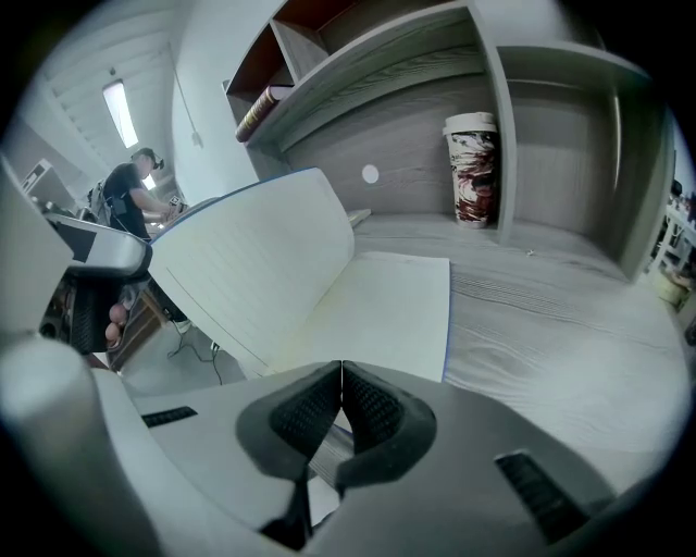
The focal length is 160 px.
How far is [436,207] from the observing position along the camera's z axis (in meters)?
0.33

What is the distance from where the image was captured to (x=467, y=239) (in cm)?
22.4

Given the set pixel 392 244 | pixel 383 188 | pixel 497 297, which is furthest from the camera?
pixel 383 188

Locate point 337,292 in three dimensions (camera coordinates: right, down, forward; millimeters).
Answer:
(-9, 15, 215)

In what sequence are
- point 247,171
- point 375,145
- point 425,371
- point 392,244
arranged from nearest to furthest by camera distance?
point 425,371, point 392,244, point 375,145, point 247,171

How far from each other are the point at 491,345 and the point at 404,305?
88 millimetres

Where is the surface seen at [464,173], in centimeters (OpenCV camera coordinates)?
(19.1, -17.0, 19.8)

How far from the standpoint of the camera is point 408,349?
124 mm

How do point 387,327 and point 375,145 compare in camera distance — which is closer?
point 387,327

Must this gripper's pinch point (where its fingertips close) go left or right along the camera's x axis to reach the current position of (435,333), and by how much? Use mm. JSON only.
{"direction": "right", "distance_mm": 85}

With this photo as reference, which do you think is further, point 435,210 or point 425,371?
point 435,210

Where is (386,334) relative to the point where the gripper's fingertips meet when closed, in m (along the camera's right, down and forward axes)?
(0.045, -0.005, 0.035)

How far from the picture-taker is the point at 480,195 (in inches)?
7.98

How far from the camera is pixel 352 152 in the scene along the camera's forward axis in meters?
0.37

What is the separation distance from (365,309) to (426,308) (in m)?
0.06

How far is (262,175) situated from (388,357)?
60.7 cm

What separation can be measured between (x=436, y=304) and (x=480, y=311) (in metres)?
0.04

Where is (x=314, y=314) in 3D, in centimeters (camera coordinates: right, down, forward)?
(-3.6, 4.2, 19.6)

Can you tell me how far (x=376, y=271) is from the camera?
8.76 inches

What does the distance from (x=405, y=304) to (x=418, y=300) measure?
0.01 m

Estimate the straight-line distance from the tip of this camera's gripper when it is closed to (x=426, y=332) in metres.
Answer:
0.08

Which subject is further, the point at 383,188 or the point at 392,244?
the point at 383,188

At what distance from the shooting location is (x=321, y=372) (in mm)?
93

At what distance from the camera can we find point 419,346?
0.12 m

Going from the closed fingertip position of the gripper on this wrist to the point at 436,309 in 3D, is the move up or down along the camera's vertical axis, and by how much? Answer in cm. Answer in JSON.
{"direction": "up", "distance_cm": 2.5}

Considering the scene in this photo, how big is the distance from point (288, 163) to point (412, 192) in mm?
449

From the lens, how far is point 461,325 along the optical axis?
12.6 cm
